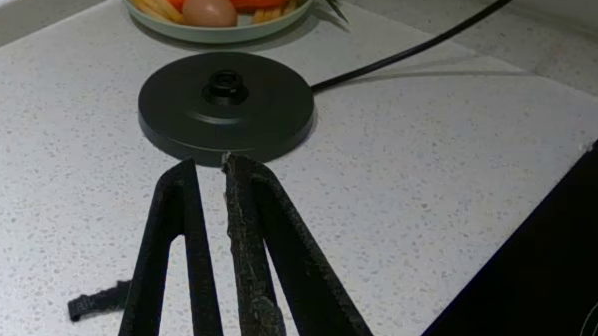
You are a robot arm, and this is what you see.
**Question:** Which of the point at (157, 92) or the point at (18, 225) is the shorter distance from the camera?
**Answer:** the point at (18, 225)

**Question:** Along the viewing direction, how far away is the point at (326, 163)?
**Answer:** approx. 49.4 centimetres

**Question:** Estimate how far from the lens the base disc at (226, 105) is.
**Answer:** approx. 50.9 centimetres

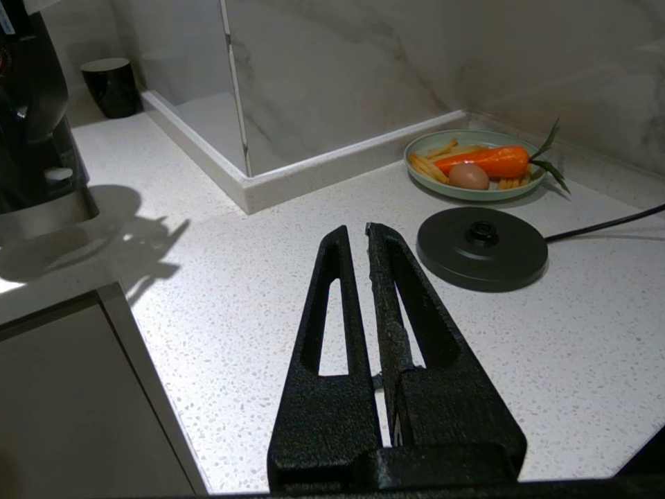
**Question:** Which of the kettle at (23, 152) or the small black cup at (109, 86) is the shorter distance from the camera?
**Answer:** the kettle

**Question:** Along the viewing direction, how far away is the white speckled counter at (230, 291)?
**Answer:** approx. 47.5 centimetres

**Question:** Estimate how far from the lens the point at (11, 351) is.
**Answer:** approx. 53.6 centimetres

